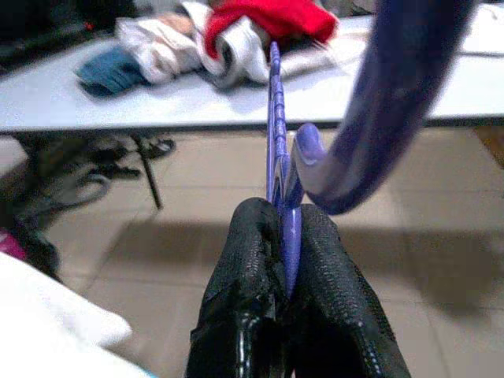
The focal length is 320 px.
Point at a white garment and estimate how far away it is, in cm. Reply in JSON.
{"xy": [165, 54], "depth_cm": 52.2}
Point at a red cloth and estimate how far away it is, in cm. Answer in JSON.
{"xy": [282, 17], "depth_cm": 45.9}
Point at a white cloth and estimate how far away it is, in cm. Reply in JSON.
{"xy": [240, 45], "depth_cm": 42.2}
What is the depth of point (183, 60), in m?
0.548
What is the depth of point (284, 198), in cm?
7.5
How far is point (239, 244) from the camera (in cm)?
6.8
